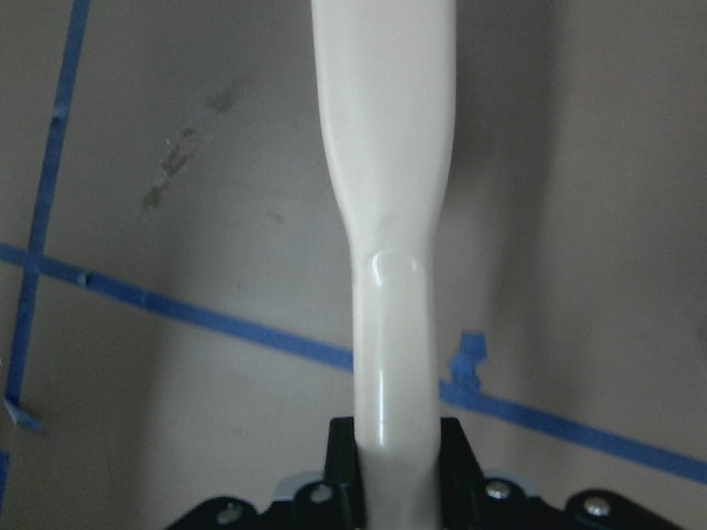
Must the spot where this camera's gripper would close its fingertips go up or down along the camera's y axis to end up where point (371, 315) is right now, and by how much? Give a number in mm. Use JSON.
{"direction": "up", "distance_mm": 44}

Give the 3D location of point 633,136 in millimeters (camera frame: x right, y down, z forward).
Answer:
(121, -56, 224)

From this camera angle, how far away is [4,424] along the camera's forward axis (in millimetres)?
299

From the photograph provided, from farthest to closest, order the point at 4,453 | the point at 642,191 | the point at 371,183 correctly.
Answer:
1. the point at 4,453
2. the point at 642,191
3. the point at 371,183

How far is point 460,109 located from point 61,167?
212 millimetres

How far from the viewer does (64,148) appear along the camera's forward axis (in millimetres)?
276

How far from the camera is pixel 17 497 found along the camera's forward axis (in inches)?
11.87

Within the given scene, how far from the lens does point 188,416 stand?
276mm

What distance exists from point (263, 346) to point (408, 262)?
0.460 feet

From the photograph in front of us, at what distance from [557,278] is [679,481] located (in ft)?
0.355

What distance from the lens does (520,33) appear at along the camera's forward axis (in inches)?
9.04

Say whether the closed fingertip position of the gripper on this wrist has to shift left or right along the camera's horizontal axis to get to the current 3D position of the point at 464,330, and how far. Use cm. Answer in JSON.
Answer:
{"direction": "right", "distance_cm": 4.0}

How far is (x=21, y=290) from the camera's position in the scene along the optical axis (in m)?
0.289

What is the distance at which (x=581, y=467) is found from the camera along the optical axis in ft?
0.788

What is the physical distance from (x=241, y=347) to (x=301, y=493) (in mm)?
161

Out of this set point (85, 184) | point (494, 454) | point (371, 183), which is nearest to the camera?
point (371, 183)

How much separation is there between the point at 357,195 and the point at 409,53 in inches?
1.68

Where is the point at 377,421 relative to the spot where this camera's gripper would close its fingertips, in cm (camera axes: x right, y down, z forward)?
(-0.6, -1.6, -2.2)

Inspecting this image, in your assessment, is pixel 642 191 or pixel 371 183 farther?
pixel 642 191

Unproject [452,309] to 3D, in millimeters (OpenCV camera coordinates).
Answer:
(46, 21, 245)

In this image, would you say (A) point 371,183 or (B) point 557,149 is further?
(B) point 557,149

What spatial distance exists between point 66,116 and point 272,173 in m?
0.120

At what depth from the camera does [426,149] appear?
148mm

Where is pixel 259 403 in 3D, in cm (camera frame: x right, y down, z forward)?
(-5.0, 7.2, 26.8)

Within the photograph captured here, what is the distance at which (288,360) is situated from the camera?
26.3 centimetres

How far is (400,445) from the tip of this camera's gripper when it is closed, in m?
0.025

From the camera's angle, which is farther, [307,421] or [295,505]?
[307,421]
